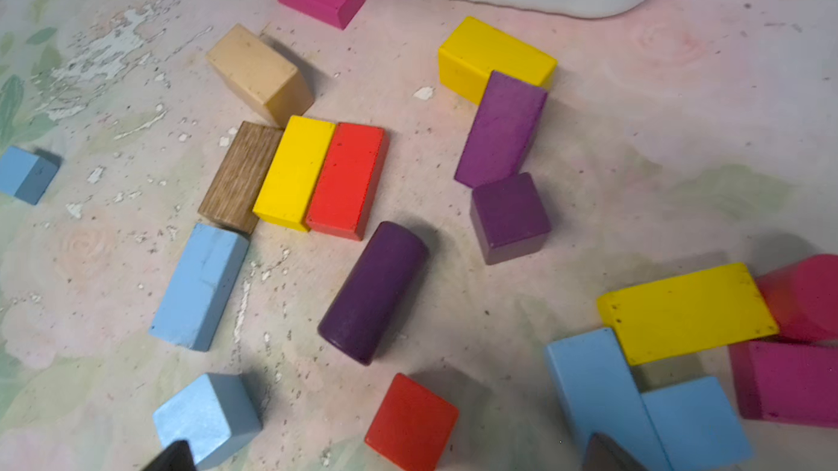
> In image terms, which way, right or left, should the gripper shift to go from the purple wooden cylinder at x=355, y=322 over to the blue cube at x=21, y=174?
left
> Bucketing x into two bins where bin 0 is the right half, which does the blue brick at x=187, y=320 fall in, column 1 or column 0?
column 1
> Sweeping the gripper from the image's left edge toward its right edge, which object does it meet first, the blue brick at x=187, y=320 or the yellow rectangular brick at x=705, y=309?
the blue brick
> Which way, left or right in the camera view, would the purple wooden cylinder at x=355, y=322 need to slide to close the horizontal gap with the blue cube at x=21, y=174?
left
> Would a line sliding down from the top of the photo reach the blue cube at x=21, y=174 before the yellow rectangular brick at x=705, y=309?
yes
